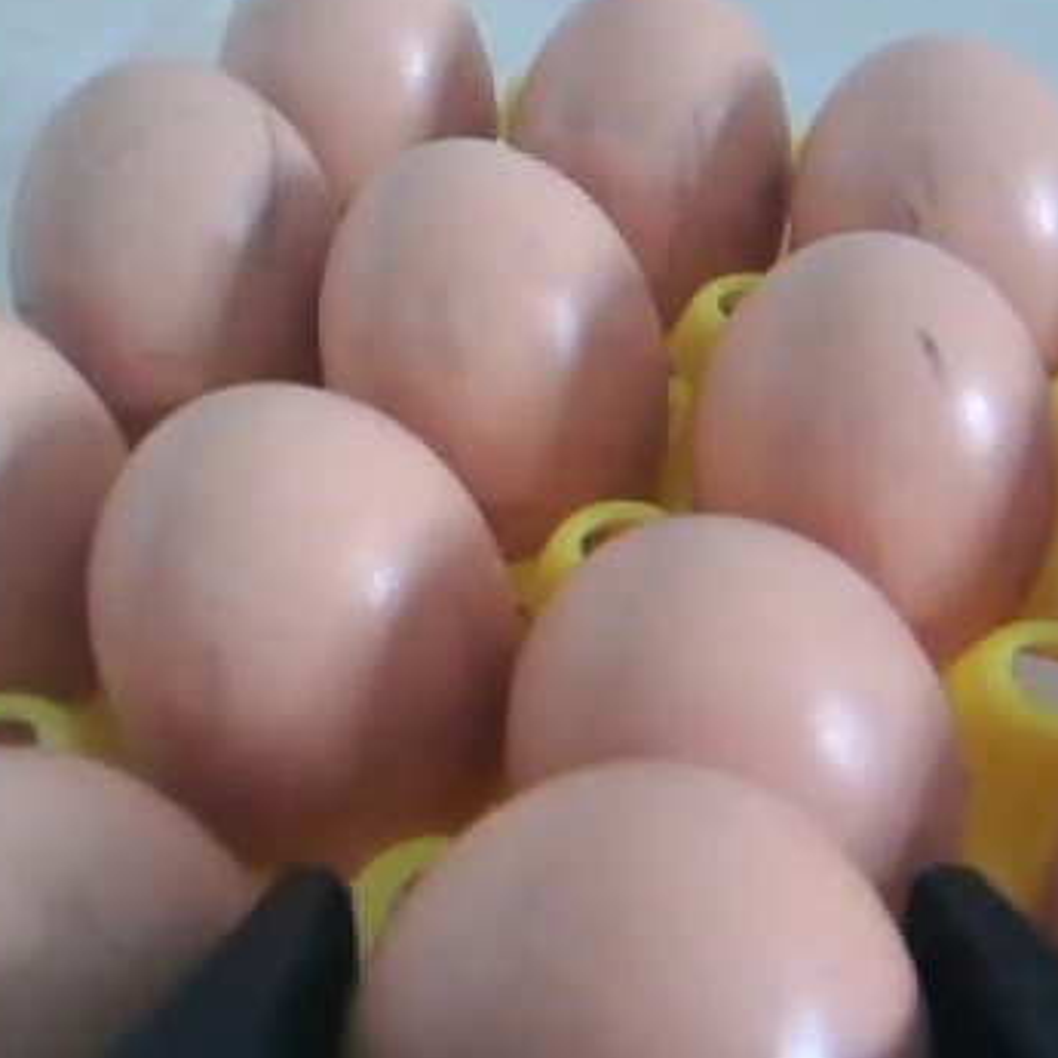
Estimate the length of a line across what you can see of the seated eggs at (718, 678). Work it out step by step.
Real size ≈ 3.7 cm
Endpoints: (536, 629), (953, 742)
Size in the image = √((953 − 536)² + (742 − 629)²) = 432 px
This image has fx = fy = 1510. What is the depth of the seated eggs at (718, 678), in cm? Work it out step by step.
Depth = focal length × real size ÷ size in the image = 1510 × 3.7 ÷ 432 = 12.9 cm
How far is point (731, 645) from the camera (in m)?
0.120
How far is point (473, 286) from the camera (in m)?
0.162
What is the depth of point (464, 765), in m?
0.147
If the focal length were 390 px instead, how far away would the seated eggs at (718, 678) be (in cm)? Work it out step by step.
Depth = focal length × real size ÷ size in the image = 390 × 3.7 ÷ 432 = 3.3 cm
